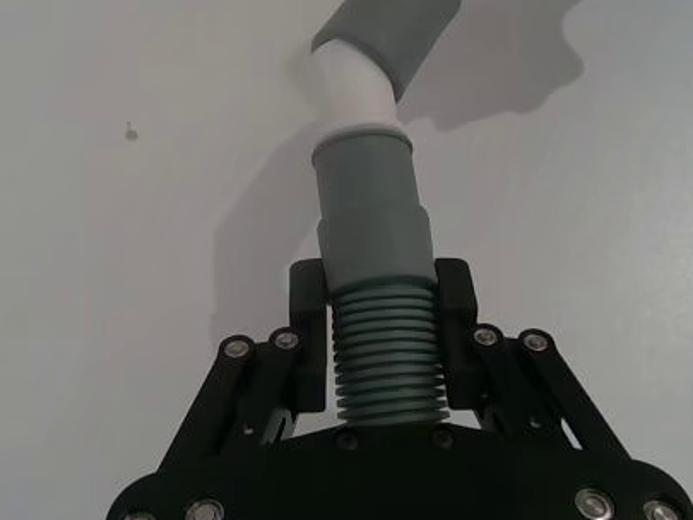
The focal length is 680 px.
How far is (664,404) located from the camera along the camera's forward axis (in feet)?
0.691

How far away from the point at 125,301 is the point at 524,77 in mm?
168

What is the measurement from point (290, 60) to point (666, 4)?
160mm

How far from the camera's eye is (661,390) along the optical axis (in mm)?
212

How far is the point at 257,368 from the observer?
0.477 feet

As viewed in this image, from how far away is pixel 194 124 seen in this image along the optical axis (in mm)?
245

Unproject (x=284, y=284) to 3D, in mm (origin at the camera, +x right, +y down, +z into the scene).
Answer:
(-20, 8, 222)

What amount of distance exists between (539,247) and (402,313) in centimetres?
10.0

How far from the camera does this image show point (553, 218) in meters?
0.235

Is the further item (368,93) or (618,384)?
(618,384)

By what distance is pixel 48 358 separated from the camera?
211mm

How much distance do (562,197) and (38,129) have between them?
7.51 inches

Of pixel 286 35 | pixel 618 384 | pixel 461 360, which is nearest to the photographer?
pixel 461 360

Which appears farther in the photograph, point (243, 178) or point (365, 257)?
point (243, 178)

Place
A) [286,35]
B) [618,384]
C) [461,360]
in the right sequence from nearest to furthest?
[461,360], [618,384], [286,35]

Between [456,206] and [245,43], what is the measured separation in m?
0.106

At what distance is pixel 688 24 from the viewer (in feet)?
0.881

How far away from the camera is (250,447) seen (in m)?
0.127

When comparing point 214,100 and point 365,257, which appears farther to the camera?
point 214,100

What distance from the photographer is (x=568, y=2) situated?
273 millimetres

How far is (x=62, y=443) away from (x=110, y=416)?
0.015 meters

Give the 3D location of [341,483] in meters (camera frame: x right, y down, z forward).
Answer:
(-0.001, 0.035, 0.110)

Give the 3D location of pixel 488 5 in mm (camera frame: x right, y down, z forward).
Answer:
(60, -107, 274)
